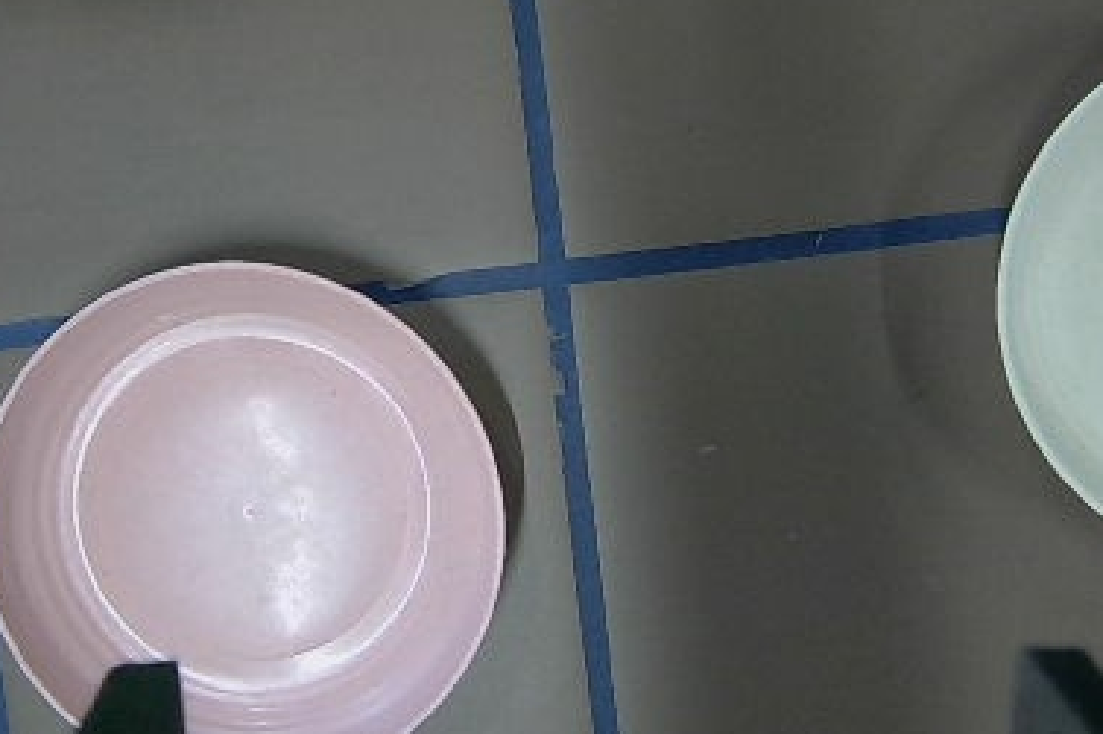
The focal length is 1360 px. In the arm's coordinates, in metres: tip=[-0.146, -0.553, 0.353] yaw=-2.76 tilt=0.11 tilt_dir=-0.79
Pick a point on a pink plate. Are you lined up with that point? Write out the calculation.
Pink plate: pixel (247, 516)
Going straight down, the gripper lands at: (567, 337)
Offset right in the image ≈ -0.127 m
Offset up in the image ≈ -0.069 m
Image right, in the arm's axes = (cos(yaw), sin(yaw)) = (cos(-2.76), sin(-2.76)) = (-0.928, -0.372)
Image up, in the arm's axes = (-sin(yaw), cos(yaw)) = (0.372, -0.928)
Move = offset right * image right + offset up * image up = -0.127 * (-0.928, -0.372) + (-0.069) * (0.372, -0.928) = (0.092, 0.111) m
New position = tip + move = (-0.146, -0.553) + (0.092, 0.111) = (-0.054, -0.442) m
Distance to move = sqrt(0.092^2 + 0.111^2) = 0.144 m
Lined up (within 0.02 m)? 0.144 >= 0.02, so no
